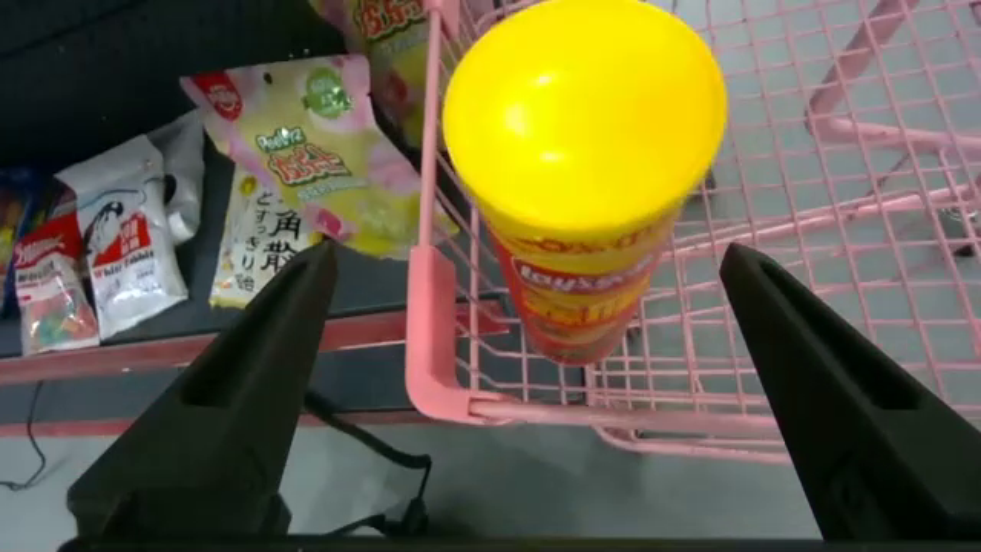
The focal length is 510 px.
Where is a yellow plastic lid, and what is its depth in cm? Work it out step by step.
Position in the image: (584, 109)
Edges: (443, 117), (725, 117)
Size in the image = 725 - 443 = 282 px
Real size ≈ 7.1 cm
Depth = focal length × real size / size in the image = 510 × 7.1 / 282 = 12.8 cm
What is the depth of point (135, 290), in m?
0.584
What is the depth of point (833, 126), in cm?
54.4
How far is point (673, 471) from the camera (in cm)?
78.2
